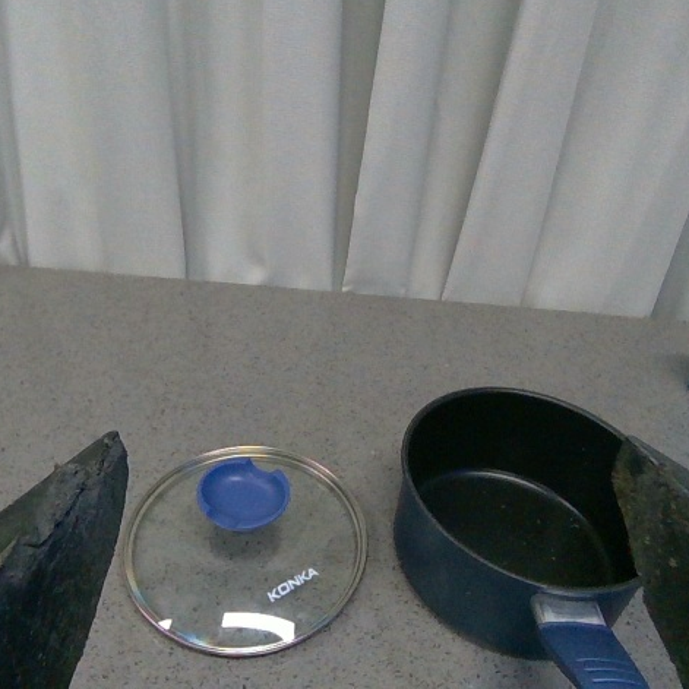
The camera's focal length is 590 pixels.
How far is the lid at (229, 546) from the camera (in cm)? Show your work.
Actual size: about 16.2 cm
Edges: (135, 515), (352, 587)
Apparent size = sqrt((352 - 135)^2 + (587 - 515)^2) = 229 px
Distance from the camera = focal length * actual size / apparent size = 590 * 16.2 / 229 = 41.7 cm
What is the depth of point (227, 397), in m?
0.546
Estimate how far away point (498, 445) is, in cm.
45.2
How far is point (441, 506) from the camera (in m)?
0.435
